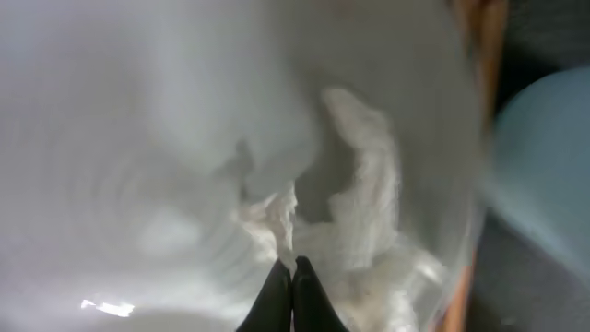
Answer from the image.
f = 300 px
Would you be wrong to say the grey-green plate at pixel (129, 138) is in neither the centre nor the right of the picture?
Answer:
No.
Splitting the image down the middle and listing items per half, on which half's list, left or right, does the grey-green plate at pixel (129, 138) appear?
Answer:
Left.
